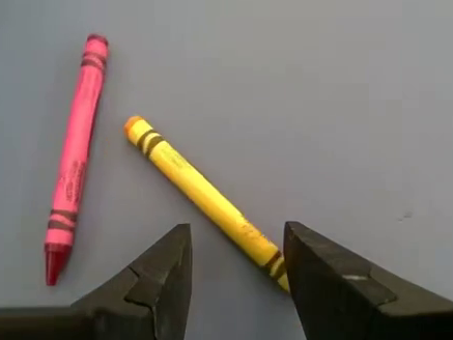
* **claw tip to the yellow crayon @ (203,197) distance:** 0.02 meters.
